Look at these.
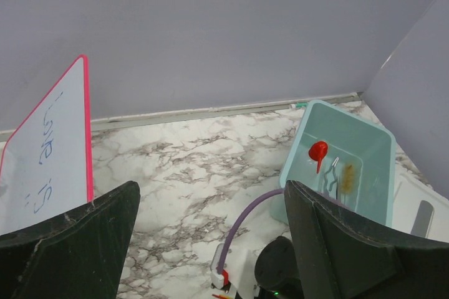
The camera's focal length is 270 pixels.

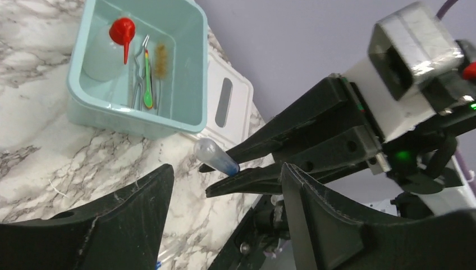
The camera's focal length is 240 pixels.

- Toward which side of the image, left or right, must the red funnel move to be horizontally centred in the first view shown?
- Left.
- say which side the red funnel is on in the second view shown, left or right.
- Left.
